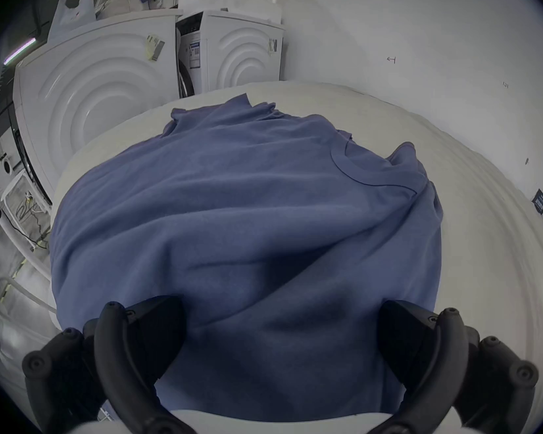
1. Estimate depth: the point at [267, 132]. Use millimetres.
239 millimetres.
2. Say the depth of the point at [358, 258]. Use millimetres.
133 millimetres.
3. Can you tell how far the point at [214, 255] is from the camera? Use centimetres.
12.5 centimetres.
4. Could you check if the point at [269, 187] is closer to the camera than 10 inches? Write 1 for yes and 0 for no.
1
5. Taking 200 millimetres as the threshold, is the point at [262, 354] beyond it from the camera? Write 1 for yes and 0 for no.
0
